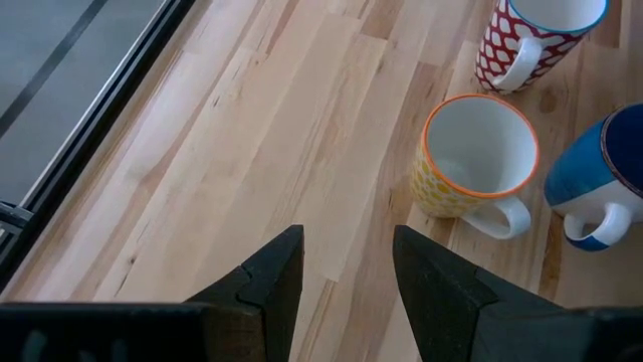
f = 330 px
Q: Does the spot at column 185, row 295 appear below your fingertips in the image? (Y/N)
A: Y
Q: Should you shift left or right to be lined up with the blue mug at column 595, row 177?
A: right
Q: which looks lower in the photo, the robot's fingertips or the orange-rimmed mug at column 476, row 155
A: the robot's fingertips
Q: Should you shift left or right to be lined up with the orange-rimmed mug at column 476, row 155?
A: right
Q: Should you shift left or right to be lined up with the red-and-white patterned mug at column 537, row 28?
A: right
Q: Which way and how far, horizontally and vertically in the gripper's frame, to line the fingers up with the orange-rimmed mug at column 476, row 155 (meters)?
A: 0.134 m right and 0.024 m down
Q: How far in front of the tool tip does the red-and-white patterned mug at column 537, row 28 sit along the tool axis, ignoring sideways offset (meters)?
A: 0.205 m
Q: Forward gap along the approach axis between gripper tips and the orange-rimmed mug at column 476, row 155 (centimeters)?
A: 20.1 cm
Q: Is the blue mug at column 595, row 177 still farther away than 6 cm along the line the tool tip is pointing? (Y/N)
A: Y
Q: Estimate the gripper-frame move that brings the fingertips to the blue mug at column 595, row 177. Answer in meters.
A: 0.202 m right, 0.026 m down and 0.142 m forward
